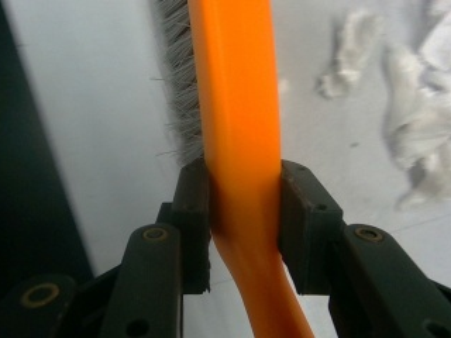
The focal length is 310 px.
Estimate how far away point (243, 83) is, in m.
0.087
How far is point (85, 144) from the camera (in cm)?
16.3
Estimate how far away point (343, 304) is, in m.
0.070
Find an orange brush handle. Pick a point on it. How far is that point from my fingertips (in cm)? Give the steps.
Where the fingertips would meet: at (239, 186), depth ≈ 11.2 cm
Orange brush handle: at (231, 23), depth ≈ 8.4 cm
Ahead = object depth − fingertip depth = 8.4 − 11.2 = -2.8 cm
Right of the fingertips ≈ -0.4 cm
Down from the fingertips ≈ -4.7 cm
Straight-line distance = √(ahead² + right² + down²) = √((-2.8)² + (-0.4)² + (-4.7)²) = 5.5 cm
